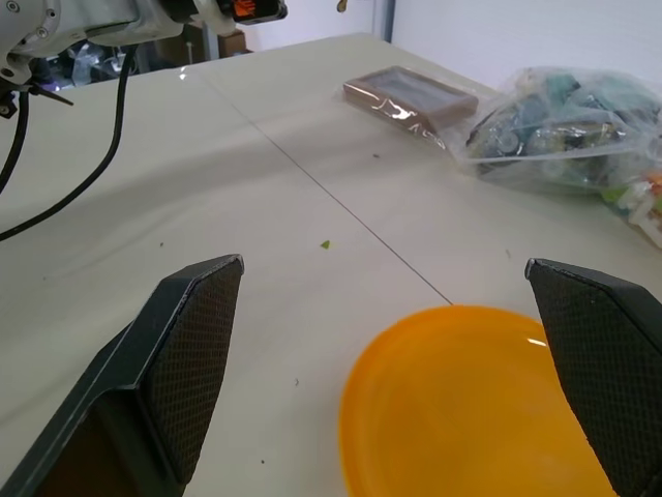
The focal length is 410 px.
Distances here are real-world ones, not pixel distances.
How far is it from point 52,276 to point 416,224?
348 millimetres

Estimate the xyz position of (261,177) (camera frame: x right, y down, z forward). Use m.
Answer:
(-0.076, -0.085, 0.484)

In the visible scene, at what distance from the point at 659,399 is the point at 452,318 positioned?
26.3 cm

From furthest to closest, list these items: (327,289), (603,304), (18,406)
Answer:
(327,289), (18,406), (603,304)

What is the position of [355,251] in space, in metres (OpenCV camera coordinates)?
(0.029, 0.002, 0.399)

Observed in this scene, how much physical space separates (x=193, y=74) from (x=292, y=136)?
281 millimetres

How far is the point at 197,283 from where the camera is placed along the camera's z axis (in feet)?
0.239

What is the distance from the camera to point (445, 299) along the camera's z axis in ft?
1.166

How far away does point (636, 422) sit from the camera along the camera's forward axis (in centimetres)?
6.6

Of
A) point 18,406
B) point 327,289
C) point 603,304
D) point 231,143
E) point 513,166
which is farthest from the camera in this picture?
point 231,143

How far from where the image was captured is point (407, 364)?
0.298 metres

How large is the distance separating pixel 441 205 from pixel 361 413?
0.891 ft

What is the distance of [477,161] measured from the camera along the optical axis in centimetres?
46.7

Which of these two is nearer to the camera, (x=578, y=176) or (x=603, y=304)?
(x=603, y=304)

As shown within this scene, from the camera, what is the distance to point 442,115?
54.8 cm

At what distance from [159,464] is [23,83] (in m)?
0.320

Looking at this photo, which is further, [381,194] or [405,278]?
[381,194]

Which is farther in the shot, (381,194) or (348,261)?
(381,194)

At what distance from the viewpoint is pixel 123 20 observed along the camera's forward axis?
277 millimetres

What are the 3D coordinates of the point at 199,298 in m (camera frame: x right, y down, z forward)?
(-0.022, 0.009, 0.072)

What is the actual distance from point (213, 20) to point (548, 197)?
405 millimetres

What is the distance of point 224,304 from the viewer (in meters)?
0.086

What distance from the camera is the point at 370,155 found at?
531mm
